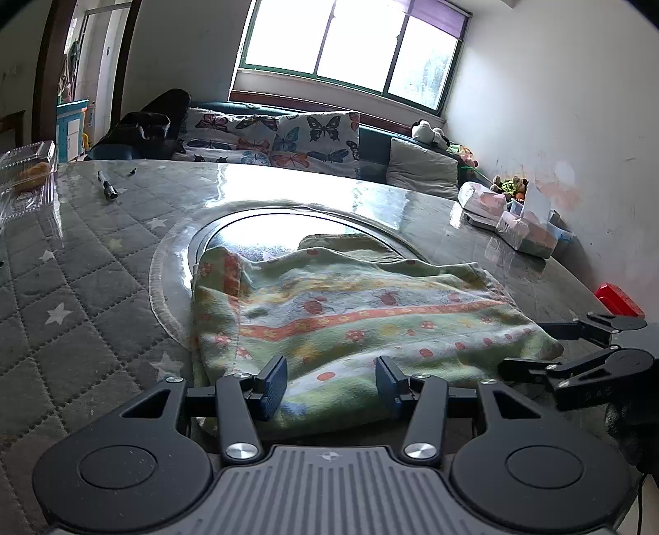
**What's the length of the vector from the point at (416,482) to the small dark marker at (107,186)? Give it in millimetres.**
471 mm.

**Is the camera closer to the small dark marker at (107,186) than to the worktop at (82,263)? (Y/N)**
N.

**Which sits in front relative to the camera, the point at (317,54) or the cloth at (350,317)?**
The cloth at (350,317).

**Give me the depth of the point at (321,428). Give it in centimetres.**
14.1 cm.

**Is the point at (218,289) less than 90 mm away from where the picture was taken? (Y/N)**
N.

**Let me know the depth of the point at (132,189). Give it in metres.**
0.358 m.

